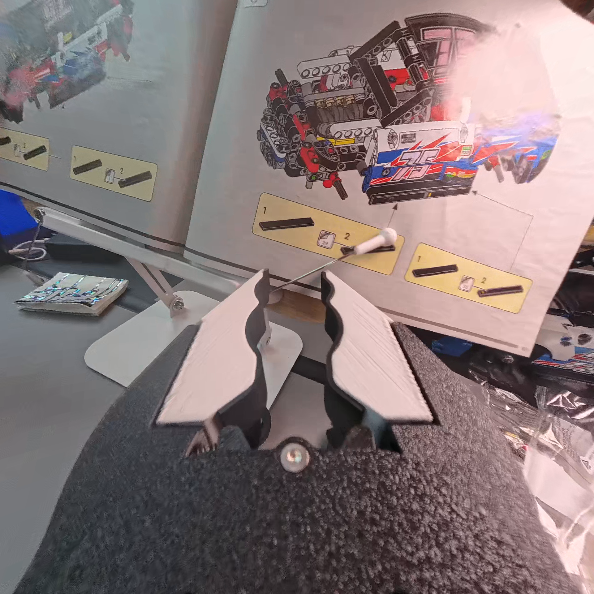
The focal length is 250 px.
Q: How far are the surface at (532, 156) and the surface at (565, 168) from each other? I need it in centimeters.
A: 2 cm
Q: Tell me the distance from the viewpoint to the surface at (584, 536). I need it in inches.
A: 7 in
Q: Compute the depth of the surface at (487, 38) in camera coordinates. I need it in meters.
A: 0.12 m
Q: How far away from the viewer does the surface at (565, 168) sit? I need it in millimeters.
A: 133 mm
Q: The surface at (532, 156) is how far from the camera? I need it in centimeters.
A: 13 cm
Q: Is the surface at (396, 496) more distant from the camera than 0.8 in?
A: Yes
